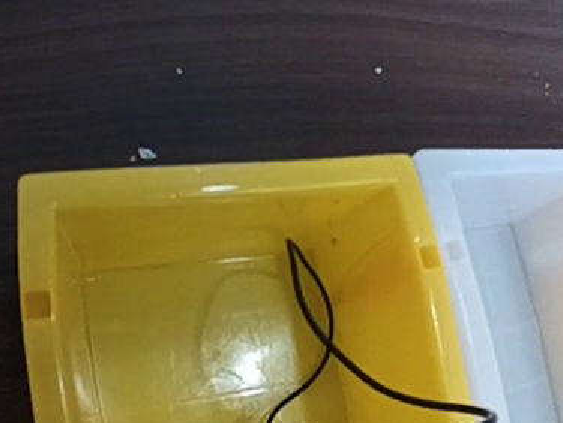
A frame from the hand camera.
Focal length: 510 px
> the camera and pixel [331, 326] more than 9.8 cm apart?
yes
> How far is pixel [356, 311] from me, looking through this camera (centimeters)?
18.7
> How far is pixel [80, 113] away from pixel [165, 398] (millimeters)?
129
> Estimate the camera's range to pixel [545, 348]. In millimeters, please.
239
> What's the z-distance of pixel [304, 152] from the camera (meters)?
0.240
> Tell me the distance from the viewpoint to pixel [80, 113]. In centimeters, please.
21.4
